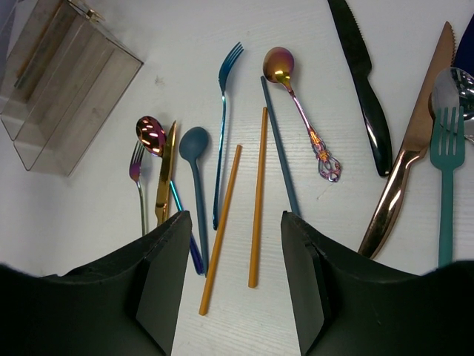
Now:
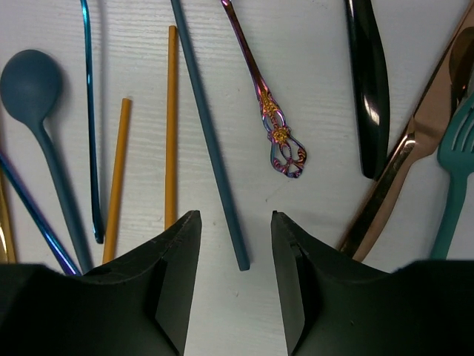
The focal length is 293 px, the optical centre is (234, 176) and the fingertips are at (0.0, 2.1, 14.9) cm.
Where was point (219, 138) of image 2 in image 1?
[288, 162]
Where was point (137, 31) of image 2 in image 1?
[247, 112]
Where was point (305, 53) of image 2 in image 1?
[335, 111]
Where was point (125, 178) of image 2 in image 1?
[234, 189]
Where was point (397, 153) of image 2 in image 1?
[399, 160]
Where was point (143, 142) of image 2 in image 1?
[246, 167]
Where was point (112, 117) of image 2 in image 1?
[230, 156]
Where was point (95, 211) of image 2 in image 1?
[214, 210]
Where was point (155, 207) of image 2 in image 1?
[249, 206]
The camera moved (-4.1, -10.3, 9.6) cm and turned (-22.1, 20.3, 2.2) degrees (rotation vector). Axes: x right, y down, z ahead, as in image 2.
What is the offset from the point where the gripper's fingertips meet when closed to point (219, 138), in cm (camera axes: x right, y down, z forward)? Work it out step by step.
In image 1: (288, 162)
Lens distortion: small
Without the rotation = (288, 162) rotated by (22.1, -20.3, -2.2) degrees = (179, 39)
Parallax in y = 39 - 138 = -99 px
Pixels from centre = 39 - 176 = -137 px
Depth = (focal length × move down - pixels from centre × move ahead) / parallax = (293 × (-10.3) - (-137) × 9.6) / (-99) = (-3017.9 - (-1315.2)) / (-99) = -1702.7 / (-99) = 17.2 cm
Right of the camera = (x - centre x) × depth / focal length = (219 - 234) × 17.2 / 293 = -0.9 cm
Down from the camera = (y - centre y) × depth / focal length = (138 - 176) × 17.2 / 293 = -2.2 cm
From the fingertips = (right, down, depth) - fingertips = (-0.9, -2.2, 17.2) - (0.0, 2.1, 14.9) = (-0.9, -4.3, 2.3) cm
Between the fingers? no
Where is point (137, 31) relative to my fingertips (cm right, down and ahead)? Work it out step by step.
In image 1: (247, 112)
Lens distortion: small
Without the rotation = (247, 112) rotated by (22.1, -20.3, -2.2) degrees = (125, -33)
Parallax in y = -33 - 31 = -64 px
Pixels from centre = -33 - 176 = -209 px
Depth = (focal length × move down - pixels from centre × move ahead) / parallax = (293 × (-10.3) - (-209) × 9.6) / (-64) = (-3017.9 - (-2006.4)) / (-64) = -1011.5 / (-64) = 15.8 cm
Right of the camera = (x - centre x) × depth / focal length = (137 - 234) × 15.8 / 293 = -5.2 cm
Down from the camera = (y - centre y) × depth / focal length = (31 - 176) × 15.8 / 293 = -7.8 cm
From the fingertips = (right, down, depth) - fingertips = (-5.2, -7.8, 15.8) - (0.0, 2.1, 14.9) = (-5.2, -9.9, 0.9) cm
Between the fingers? no
